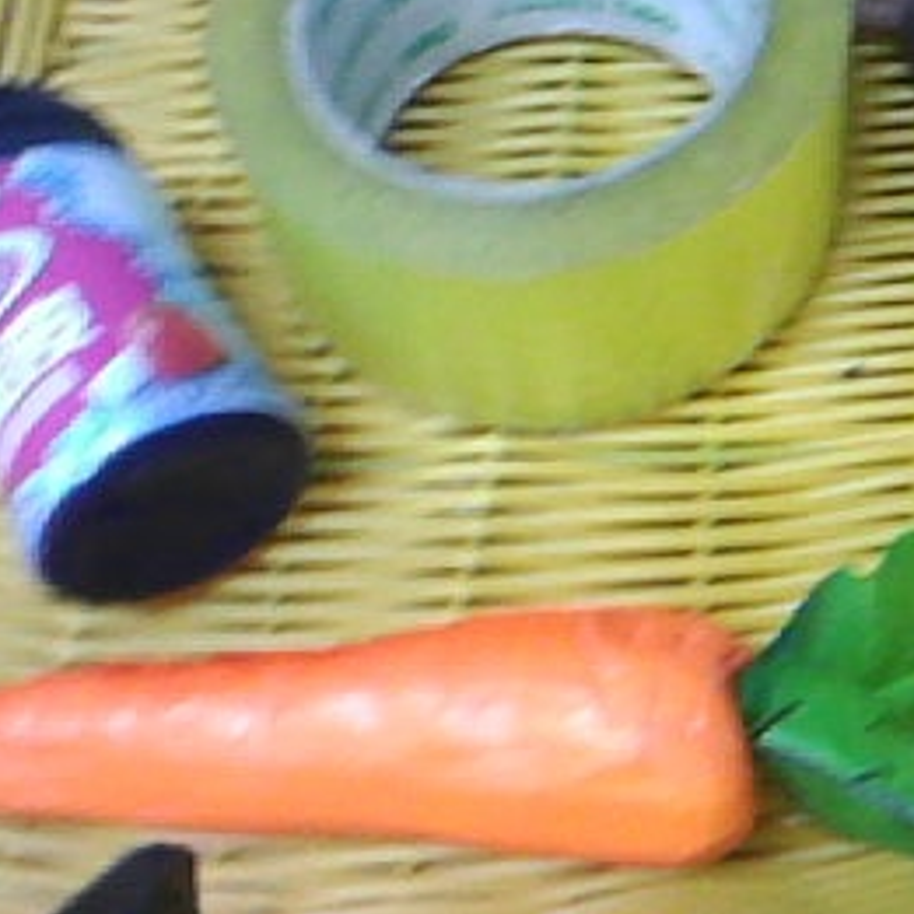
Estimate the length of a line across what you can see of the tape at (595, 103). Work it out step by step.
Physical size ≈ 10.5 cm
Endpoints: (218, 103), (845, 103)
Apparent size = 845 - 218 = 627 px
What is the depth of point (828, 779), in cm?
25.4
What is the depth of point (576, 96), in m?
0.355
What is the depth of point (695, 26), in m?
0.336
